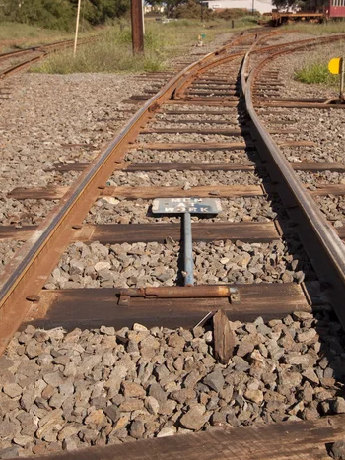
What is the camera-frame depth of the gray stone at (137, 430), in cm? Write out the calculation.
Opposite edges: (136, 419), (136, 439)
Actual span across the line of sight ≈ 6.0 cm
Apparent span = 439 − 419 = 20 px
Focal length ≈ 570 px
Depth = focal length × actual span ÷ apparent span = 570 × 6.0 ÷ 20 = 171.0 cm
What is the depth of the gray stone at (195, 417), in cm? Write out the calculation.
Opposite edges: (204, 405), (185, 429)
Actual span across the line of sight ≈ 9.2 cm
Apparent span = √((204 − 185)² + (429 − 405)²) = 31 px
Depth = focal length × actual span ÷ apparent span = 570 × 9.2 ÷ 31 = 169.2 cm
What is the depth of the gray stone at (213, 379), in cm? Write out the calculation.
Opposite edges: (220, 368), (206, 386)
Actual span across the line of sight ≈ 7.5 cm
Apparent span = √((220 − 206)² + (386 − 368)²) = 23 px
Depth = focal length × actual span ÷ apparent span = 570 × 7.5 ÷ 23 = 185.9 cm
